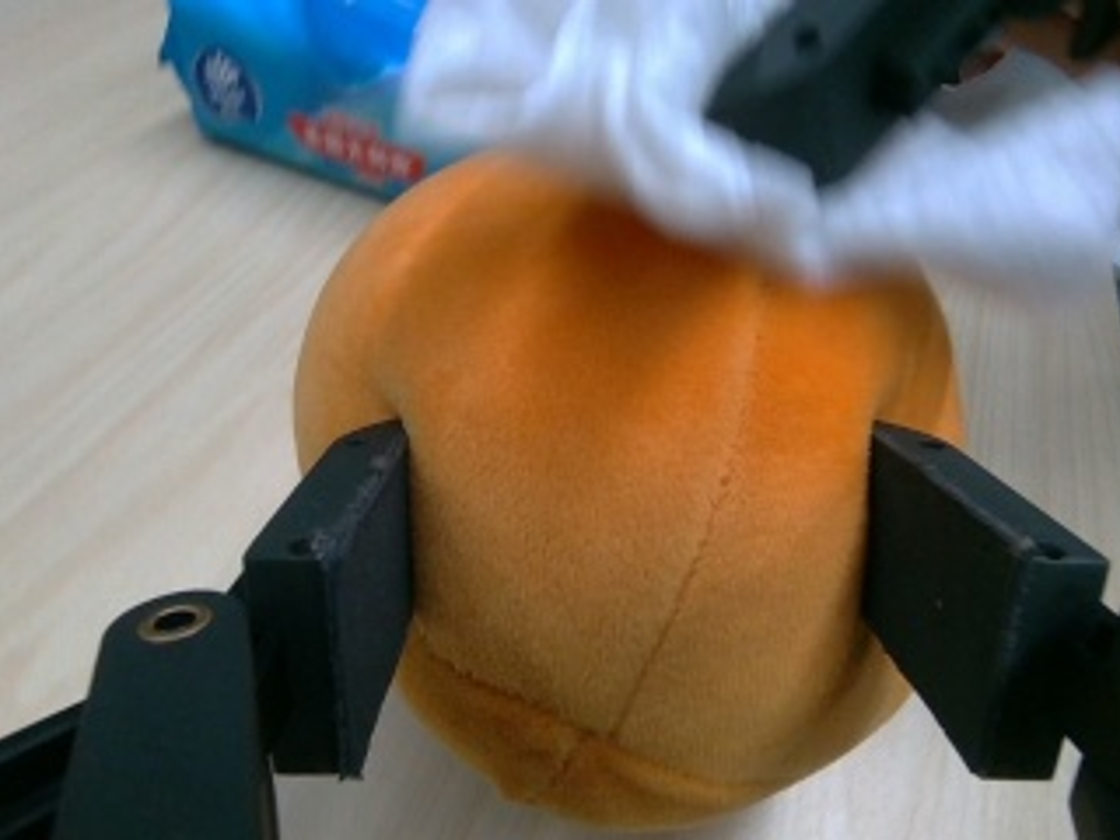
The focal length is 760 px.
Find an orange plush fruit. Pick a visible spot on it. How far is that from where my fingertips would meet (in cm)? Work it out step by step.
Where the fingertips would meet: pixel (631, 470), depth ≈ 11.4 cm
Orange plush fruit: pixel (635, 393), depth ≈ 8.1 cm
Ahead = object depth - fingertip depth = 8.1 - 11.4 = -3.3 cm
Right of the fingertips ≈ -0.2 cm
Down from the fingertips ≈ -1.0 cm
Total distance = √(ahead² + right² + down²) = √((-3.3)² + (-0.2)² + (-1.0)²) = 3.5 cm
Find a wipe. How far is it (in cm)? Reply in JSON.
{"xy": [992, 194], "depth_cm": 8.2}
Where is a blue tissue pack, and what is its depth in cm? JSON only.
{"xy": [285, 64], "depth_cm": 27.2}
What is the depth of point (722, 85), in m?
0.08
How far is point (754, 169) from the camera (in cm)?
7.8
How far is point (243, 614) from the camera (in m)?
0.07
